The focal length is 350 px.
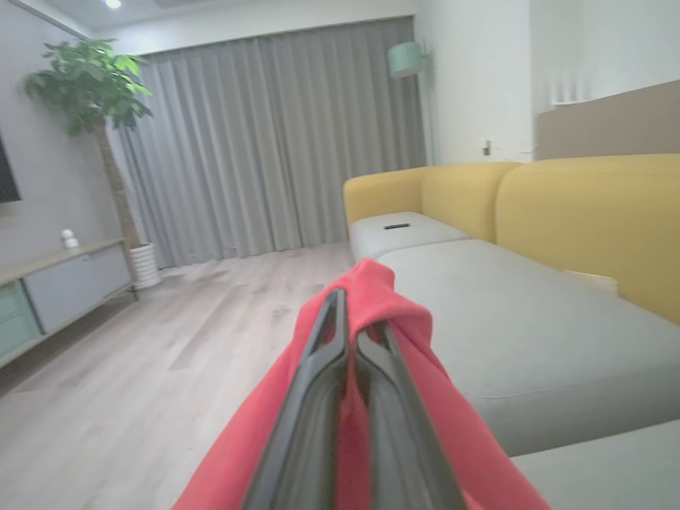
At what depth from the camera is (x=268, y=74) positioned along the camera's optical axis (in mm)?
3486

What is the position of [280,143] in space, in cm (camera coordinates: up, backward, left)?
(115.3, -363.7, 60.9)

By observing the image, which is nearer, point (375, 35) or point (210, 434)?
point (210, 434)

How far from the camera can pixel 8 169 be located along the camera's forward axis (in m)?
2.065

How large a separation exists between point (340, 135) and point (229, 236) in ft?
5.230

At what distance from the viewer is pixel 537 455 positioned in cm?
44.7

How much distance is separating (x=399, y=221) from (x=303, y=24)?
2.408 m

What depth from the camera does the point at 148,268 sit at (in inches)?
120.14

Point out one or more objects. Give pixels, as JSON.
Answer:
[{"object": "garment", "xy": [384, 283]}]

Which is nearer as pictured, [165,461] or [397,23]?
[165,461]

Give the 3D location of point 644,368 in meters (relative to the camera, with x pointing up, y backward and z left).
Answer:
(-0.211, -0.601, -0.567)

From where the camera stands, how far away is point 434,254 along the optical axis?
1421mm

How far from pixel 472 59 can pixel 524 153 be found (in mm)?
884

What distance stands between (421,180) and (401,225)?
88.3cm

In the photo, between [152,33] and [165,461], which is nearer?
[165,461]

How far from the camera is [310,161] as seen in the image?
3.683 metres

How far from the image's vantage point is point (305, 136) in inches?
142.80

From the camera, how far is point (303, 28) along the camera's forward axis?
3387 mm
